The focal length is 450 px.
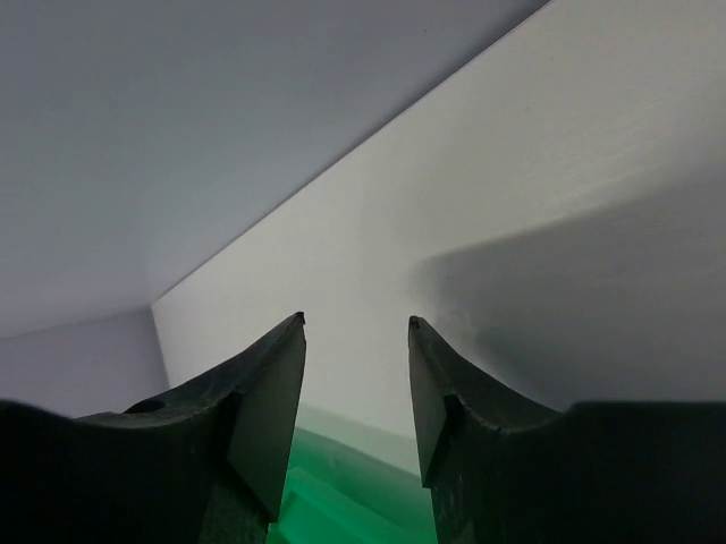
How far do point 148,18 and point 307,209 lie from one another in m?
0.143

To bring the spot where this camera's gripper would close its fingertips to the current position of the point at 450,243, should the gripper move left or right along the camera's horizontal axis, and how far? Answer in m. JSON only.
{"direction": "right", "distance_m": 0.031}

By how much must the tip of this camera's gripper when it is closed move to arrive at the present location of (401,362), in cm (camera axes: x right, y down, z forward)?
(1.7, 1.9, 3.2)

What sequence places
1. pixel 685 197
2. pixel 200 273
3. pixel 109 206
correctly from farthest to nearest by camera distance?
pixel 200 273 > pixel 109 206 > pixel 685 197

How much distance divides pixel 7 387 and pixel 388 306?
2.459ft

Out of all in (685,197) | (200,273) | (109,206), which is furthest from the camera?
(200,273)

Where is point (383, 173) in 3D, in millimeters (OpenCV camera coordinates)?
(4, -36, 169)

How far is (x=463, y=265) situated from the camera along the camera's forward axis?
0.143 metres

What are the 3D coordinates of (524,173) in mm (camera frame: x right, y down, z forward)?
(41, -26, 119)

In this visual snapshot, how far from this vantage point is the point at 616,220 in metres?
0.101

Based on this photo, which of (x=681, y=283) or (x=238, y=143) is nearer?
(x=681, y=283)

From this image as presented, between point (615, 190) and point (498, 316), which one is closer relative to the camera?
point (615, 190)

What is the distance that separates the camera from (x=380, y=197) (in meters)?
0.174

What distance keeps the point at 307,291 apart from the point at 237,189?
0.214 feet

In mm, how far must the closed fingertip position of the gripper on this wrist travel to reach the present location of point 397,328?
34

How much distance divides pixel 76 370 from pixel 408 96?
780mm

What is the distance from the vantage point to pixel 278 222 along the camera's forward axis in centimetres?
25.6

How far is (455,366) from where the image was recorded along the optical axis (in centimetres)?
9.8

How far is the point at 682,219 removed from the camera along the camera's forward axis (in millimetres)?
91

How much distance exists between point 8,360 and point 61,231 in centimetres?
62.6

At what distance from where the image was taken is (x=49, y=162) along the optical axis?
0.134 meters

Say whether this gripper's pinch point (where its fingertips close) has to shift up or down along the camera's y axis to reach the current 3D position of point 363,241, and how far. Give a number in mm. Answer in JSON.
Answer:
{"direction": "up", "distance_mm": 30}

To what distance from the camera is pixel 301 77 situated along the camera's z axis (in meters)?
0.118

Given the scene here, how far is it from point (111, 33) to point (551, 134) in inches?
3.91

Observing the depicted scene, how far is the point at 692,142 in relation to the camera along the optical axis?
0.087 m

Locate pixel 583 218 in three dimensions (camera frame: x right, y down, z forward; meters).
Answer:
(0.051, -0.012, 0.108)

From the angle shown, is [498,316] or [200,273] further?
[200,273]
